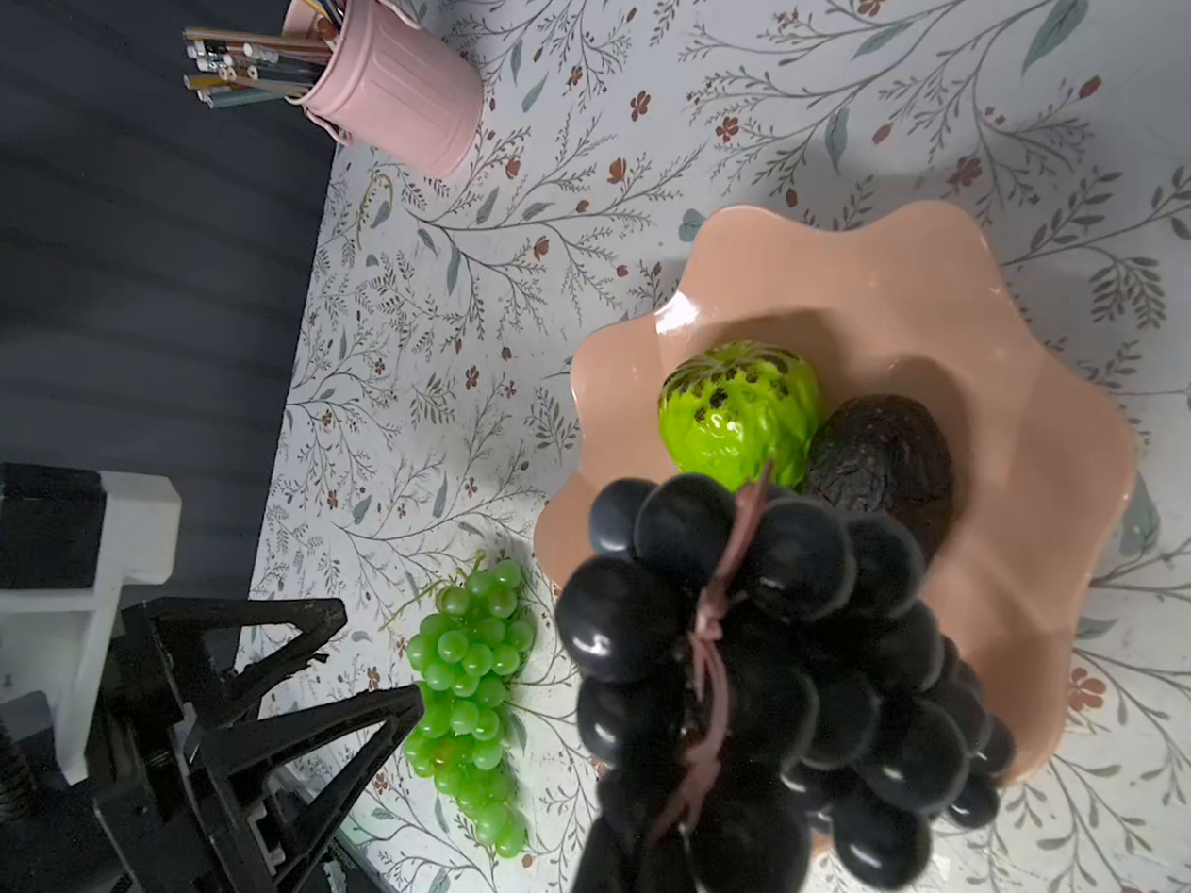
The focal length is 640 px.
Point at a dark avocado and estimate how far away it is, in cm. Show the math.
Position in the image: (881, 467)
Endpoints: (822, 425), (952, 496)
Apparent size = √((952 − 822)² + (496 − 425)²) = 148 px
Physical size ≈ 5.7 cm
Distance from the camera = focal length × physical size / apparent size = 640 × 5.7 / 148 = 24.6 cm
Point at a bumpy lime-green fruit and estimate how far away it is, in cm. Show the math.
Position in the image: (742, 396)
Endpoints: (662, 389), (811, 436)
Apparent size = √((811 − 662)² + (436 − 389)²) = 156 px
Physical size ≈ 6.8 cm
Distance from the camera = focal length × physical size / apparent size = 640 × 6.8 / 156 = 27.9 cm
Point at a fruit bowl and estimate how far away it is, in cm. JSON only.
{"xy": [887, 302], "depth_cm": 27.2}
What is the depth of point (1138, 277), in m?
0.251
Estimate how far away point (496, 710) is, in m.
0.443
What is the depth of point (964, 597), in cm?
25.8
